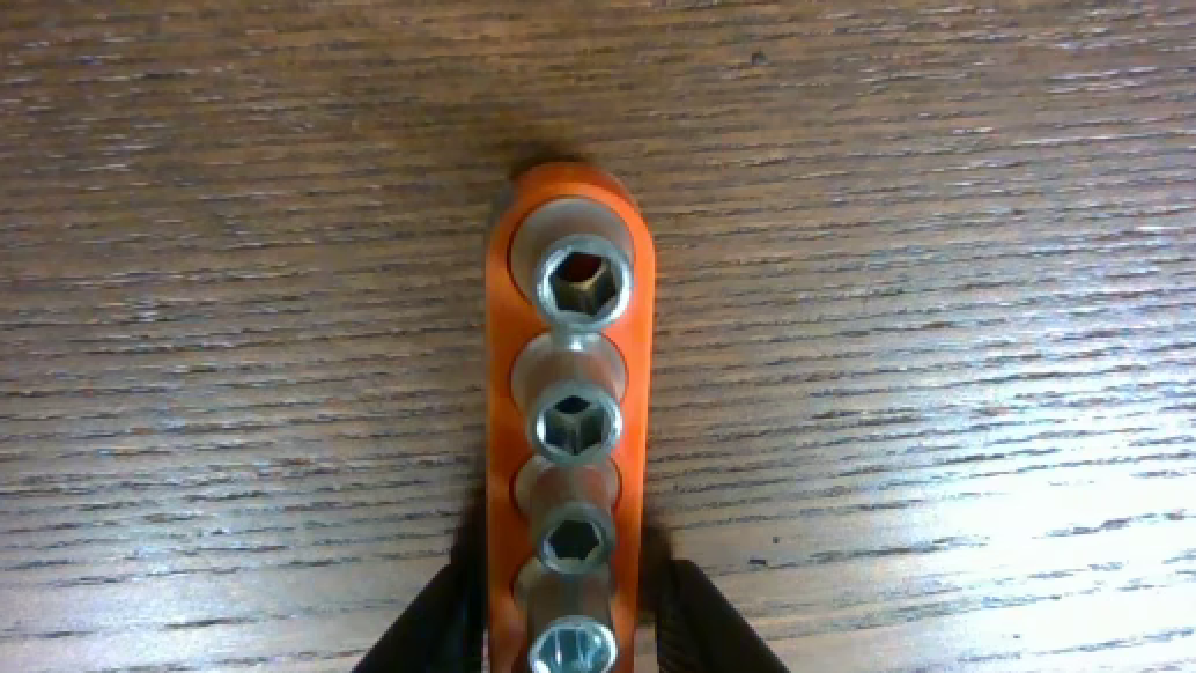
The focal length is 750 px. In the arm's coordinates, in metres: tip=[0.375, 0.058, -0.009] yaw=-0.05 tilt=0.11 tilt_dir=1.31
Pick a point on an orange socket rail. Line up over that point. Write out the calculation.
Orange socket rail: at (556, 181)
Going straight down, the gripper lands at: (568, 599)
Gap right in the picture ~ -0.002 m
Gap up in the picture ~ 0.054 m
Picture right, in the arm's axes = (cos(yaw), sin(yaw)) = (cos(-0.05), sin(-0.05)) = (0.999, -0.050)
Picture up, in the arm's axes = (-sin(yaw), cos(yaw)) = (0.050, 0.999)
Move = gap right * picture right + gap up * picture up = -0.002 * (0.999, -0.050) + 0.054 * (0.050, 0.999) = (0.001, 0.054) m
Goal = tip + move = (0.375, 0.058) + (0.001, 0.054) = (0.376, 0.112) m
Distance to move = sqrt(0.001**2 + 0.054**2) = 0.054 m
Lined up before the move (within 0.02 m)? 0.054 >= 0.02, so no
